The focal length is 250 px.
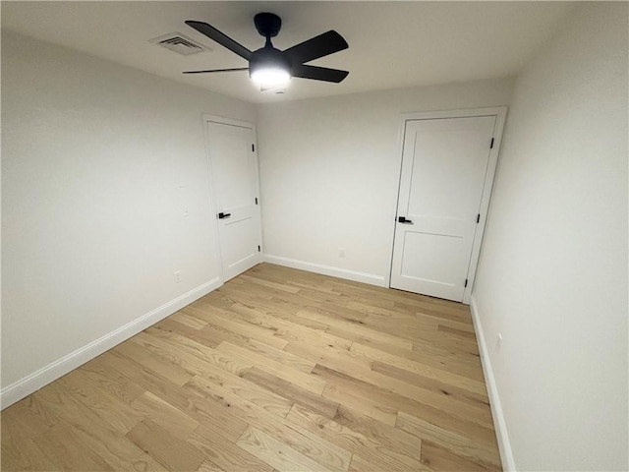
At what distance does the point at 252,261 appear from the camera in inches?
151

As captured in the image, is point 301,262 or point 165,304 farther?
point 301,262

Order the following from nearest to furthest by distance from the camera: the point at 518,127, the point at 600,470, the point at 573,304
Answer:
the point at 600,470 < the point at 573,304 < the point at 518,127

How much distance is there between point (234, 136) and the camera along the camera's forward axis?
313 centimetres

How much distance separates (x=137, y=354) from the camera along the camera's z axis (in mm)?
2123

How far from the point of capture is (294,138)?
3271 millimetres

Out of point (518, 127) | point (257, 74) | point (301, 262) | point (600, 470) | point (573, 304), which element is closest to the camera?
point (600, 470)

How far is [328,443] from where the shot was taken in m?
1.45

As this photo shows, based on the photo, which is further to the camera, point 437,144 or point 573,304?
point 437,144

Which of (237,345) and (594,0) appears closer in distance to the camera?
(594,0)

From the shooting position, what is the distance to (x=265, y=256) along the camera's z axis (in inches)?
159

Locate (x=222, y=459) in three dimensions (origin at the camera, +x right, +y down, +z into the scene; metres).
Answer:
(-0.50, 1.23, 1.38)

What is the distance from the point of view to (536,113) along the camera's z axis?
1604 mm

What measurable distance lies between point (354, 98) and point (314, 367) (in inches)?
108

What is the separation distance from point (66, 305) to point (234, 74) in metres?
2.28

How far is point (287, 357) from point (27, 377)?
1801 mm

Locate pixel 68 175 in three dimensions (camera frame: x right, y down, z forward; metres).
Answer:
(-1.77, -0.43, 1.81)

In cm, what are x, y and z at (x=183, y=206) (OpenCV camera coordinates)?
(-138, -31, 265)

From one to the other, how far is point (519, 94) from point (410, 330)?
2.23 metres

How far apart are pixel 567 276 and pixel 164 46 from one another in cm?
256

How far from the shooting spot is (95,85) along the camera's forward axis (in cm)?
187

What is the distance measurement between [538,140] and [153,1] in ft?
7.28

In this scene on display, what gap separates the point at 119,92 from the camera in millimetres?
2016
